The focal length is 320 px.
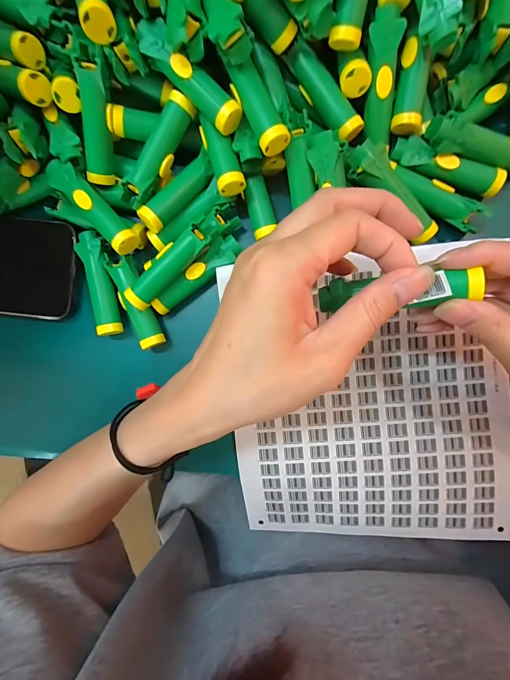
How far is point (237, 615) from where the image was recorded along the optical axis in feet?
0.757

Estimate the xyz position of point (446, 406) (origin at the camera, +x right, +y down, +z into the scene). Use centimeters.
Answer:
(14.5, 5.0, 24.5)

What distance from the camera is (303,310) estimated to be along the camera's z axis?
0.139 m

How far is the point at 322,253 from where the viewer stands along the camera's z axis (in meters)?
0.134

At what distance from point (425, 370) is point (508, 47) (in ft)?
0.711

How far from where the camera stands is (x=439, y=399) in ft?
0.806

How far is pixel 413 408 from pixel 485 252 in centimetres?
13.3

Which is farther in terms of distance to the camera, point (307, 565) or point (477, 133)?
point (307, 565)

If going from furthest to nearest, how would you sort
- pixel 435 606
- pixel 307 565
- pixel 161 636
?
pixel 307 565 → pixel 161 636 → pixel 435 606

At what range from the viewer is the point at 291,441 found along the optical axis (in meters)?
0.254

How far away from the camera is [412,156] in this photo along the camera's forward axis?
0.751 ft

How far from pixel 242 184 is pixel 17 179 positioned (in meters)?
0.167

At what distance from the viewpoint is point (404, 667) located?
190 millimetres

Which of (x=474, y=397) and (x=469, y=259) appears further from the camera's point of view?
(x=474, y=397)

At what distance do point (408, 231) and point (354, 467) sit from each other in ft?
0.579

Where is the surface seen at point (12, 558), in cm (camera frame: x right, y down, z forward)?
(-15.8, 14.2, 21.1)

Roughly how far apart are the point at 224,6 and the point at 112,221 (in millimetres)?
145

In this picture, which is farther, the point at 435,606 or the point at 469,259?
the point at 435,606

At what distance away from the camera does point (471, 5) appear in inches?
8.57

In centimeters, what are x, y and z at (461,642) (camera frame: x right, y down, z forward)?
(11.8, 17.3, 18.5)

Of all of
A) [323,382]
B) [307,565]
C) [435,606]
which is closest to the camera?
[323,382]

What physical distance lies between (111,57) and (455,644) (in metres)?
0.408

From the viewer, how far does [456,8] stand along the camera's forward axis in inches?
7.24
